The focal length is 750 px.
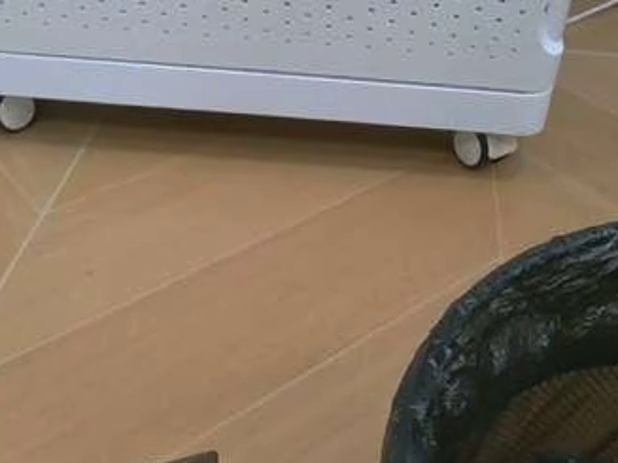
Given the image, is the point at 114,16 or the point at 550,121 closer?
the point at 114,16

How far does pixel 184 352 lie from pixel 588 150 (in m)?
0.470

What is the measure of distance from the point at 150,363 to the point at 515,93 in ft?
1.247

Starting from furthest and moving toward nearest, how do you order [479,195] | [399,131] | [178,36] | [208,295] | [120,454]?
[399,131] > [479,195] > [178,36] > [208,295] > [120,454]

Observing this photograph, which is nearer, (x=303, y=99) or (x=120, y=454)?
(x=120, y=454)

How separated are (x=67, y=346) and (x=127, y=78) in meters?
0.254

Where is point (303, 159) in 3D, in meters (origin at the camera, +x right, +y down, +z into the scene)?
(-0.005, -0.069, 0.740)

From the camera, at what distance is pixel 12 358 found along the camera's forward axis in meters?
0.550

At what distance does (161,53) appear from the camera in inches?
26.07

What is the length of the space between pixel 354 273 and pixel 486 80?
7.91 inches

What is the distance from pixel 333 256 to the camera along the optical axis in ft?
2.095

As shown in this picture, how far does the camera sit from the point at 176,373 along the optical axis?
0.542 metres

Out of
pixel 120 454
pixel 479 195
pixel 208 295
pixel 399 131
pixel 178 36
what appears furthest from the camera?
pixel 399 131

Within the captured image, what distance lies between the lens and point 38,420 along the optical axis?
1.672ft

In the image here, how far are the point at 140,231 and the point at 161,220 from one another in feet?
0.072

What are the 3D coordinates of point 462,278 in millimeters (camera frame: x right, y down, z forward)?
(129, 40, 622)

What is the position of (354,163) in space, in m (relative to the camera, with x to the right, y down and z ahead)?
(0.045, -0.065, 0.737)

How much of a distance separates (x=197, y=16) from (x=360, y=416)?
0.355 meters

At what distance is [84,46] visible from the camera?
0.665 meters

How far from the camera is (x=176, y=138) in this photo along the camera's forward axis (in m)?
0.763

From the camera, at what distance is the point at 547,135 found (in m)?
0.786

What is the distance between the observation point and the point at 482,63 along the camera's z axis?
634 mm
